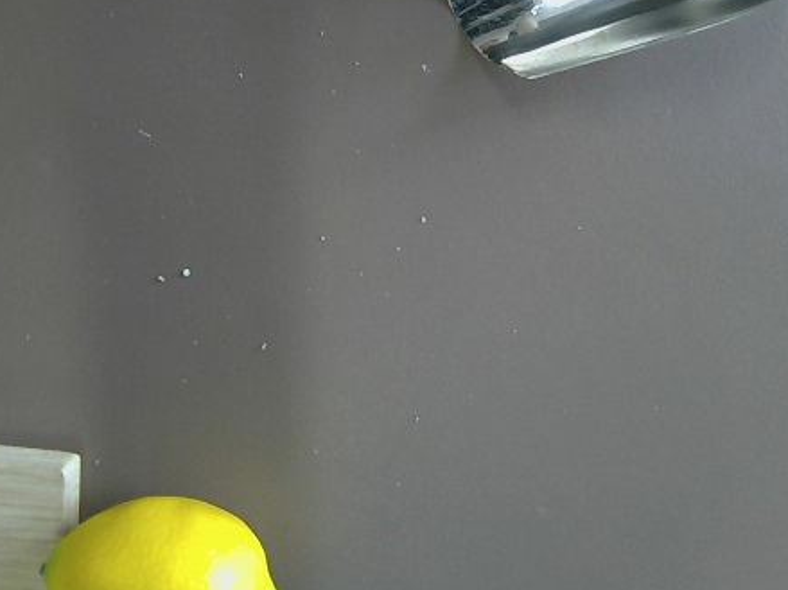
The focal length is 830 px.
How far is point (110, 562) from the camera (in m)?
0.319
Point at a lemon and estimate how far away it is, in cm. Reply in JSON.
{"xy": [157, 551], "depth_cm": 32.0}
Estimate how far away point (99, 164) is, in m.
0.348
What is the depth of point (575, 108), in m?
0.343
